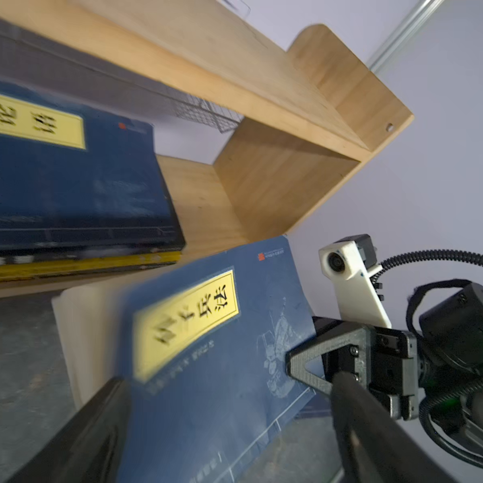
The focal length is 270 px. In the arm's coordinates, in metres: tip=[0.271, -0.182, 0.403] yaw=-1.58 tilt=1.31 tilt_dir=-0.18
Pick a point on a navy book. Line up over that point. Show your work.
Navy book: at (40, 173)
Going straight down, the gripper lands at: (153, 435)
Offset right in the image ≈ -0.116 m
Offset up in the image ≈ 0.164 m
Image right, in the arm's axes = (cos(yaw), sin(yaw)) = (cos(-1.58), sin(-1.58)) = (-0.009, -1.000)
Image up, in the arm's axes = (-sin(yaw), cos(yaw)) = (1.000, -0.009)
Move = offset right * image right + offset up * image up = -0.116 * (-0.009, -1.000) + 0.164 * (1.000, -0.009) = (0.165, 0.115) m
Goal = tip + move = (0.271, -0.182) + (0.165, 0.115) = (0.436, -0.067) m
Distance to move = sqrt(0.165^2 + 0.115^2) = 0.201 m
Lined up before moving (within 0.02 m)? 0.201 >= 0.02, so no
